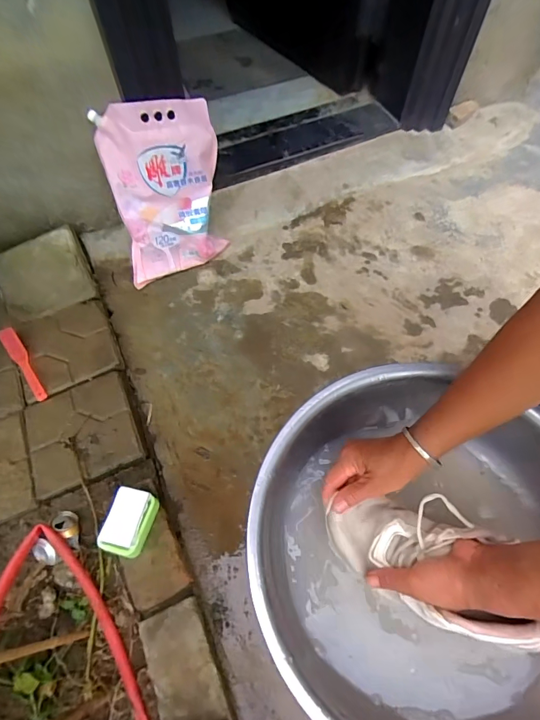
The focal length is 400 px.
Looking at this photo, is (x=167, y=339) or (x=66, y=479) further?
(x=167, y=339)

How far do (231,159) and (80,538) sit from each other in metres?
1.161

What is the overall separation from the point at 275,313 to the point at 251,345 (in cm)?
12.1

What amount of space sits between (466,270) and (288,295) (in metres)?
0.543

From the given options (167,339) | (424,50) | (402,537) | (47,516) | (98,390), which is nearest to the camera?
(402,537)

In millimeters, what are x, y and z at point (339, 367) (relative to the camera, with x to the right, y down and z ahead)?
(183, 20, 1054)

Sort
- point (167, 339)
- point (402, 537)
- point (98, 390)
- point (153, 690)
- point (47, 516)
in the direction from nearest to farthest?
point (402, 537) → point (153, 690) → point (47, 516) → point (98, 390) → point (167, 339)

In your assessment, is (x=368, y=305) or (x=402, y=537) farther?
(x=368, y=305)

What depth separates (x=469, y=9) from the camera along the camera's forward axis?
112.7 cm

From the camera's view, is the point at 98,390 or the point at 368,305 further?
the point at 368,305

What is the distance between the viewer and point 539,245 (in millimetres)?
1221

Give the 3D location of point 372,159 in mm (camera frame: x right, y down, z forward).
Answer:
(351, -688, 1368)

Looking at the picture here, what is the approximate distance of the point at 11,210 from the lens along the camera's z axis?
42.83 inches

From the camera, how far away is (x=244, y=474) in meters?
0.932

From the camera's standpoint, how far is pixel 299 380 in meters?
1.039

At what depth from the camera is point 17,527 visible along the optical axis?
877 mm

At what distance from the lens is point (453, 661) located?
396 millimetres

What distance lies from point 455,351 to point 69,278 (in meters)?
1.087

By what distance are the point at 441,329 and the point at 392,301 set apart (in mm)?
155

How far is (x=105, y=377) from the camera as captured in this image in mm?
1008

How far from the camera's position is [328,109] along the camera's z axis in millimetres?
1464

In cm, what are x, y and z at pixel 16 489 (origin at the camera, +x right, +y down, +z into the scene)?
(-57.6, 29.5, 90.6)

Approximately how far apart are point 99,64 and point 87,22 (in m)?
0.083
